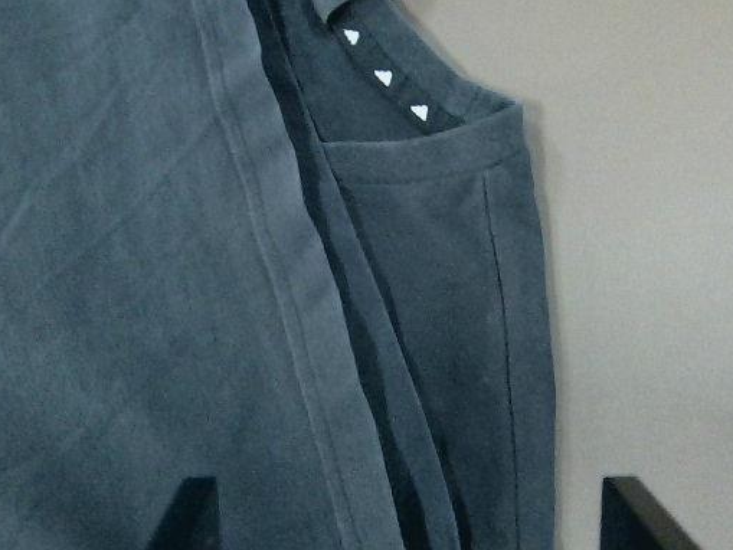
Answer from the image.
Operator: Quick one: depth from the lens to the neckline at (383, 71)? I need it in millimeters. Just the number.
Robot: 255
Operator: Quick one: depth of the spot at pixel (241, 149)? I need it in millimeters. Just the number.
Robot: 255
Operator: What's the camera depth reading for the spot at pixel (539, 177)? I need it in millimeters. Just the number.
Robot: 237
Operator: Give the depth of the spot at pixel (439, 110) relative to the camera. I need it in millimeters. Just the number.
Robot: 246
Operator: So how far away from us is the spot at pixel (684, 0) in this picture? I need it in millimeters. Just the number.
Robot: 244
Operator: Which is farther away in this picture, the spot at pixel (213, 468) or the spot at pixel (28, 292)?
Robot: spot at pixel (28, 292)
